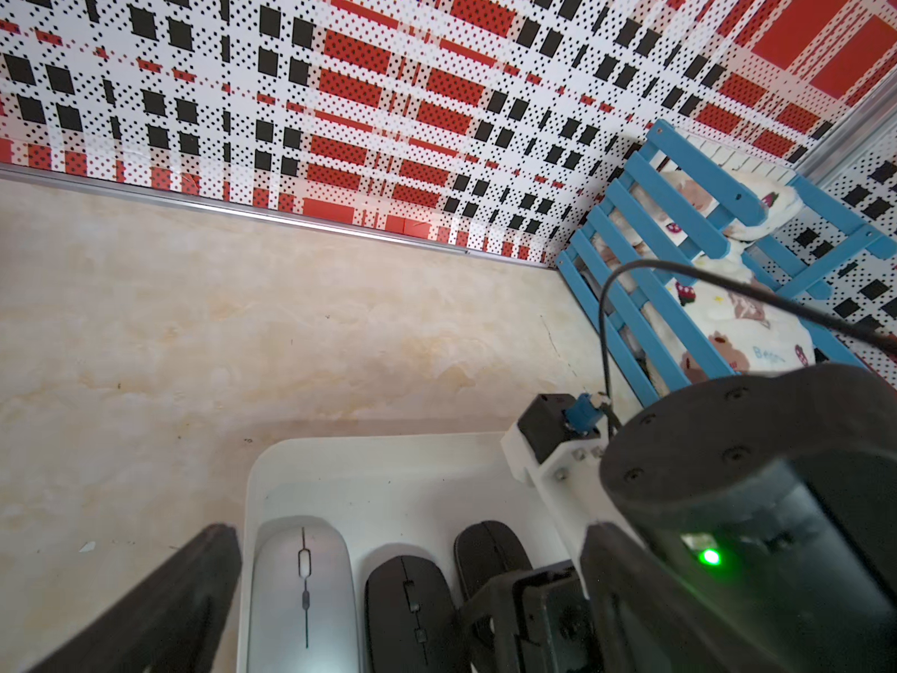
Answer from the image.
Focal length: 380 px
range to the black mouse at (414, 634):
8.4 in
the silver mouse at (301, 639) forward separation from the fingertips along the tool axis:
1.9 in
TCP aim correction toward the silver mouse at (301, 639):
2.1 in left; 5.4 in down
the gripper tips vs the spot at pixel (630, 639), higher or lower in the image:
higher
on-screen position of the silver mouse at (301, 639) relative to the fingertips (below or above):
below
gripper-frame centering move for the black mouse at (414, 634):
0.2 in right; 5.9 in down
